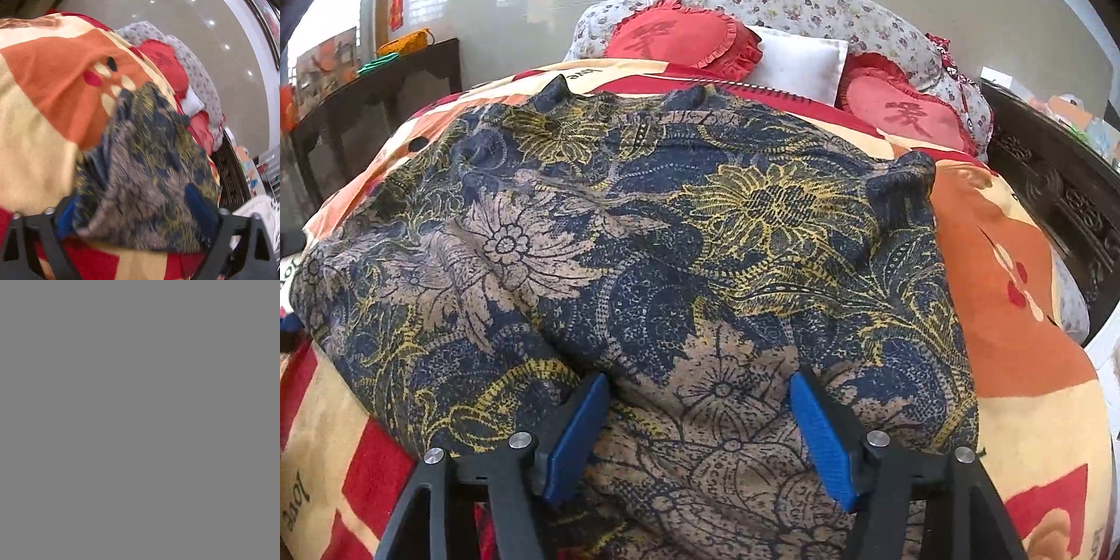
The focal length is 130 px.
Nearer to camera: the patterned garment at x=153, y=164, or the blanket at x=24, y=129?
The blanket
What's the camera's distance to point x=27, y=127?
73 mm
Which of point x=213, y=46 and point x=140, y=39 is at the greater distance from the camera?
Point x=213, y=46
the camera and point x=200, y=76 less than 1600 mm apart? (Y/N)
Y
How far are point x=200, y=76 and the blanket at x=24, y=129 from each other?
1059 mm
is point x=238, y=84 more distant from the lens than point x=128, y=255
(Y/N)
Y
